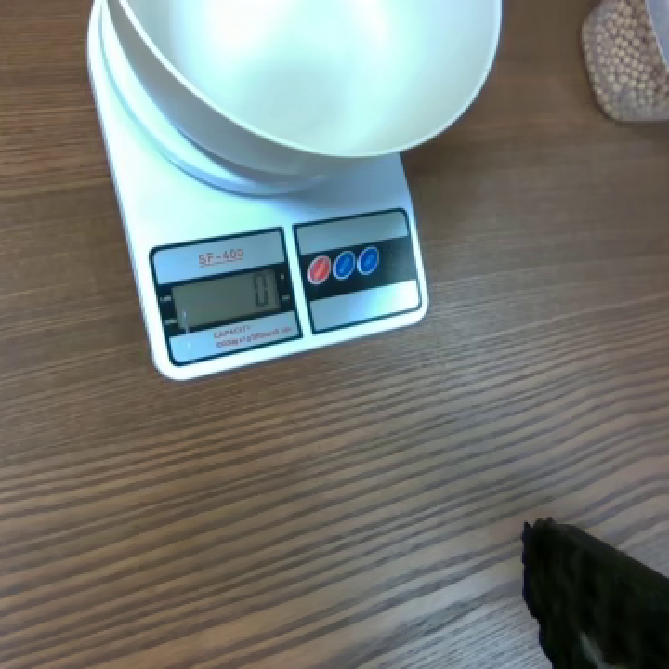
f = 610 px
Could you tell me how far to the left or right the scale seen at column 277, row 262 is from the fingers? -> 9 millimetres to the right
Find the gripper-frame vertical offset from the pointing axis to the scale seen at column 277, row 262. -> 25 millimetres down
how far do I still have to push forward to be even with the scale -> 209 millimetres
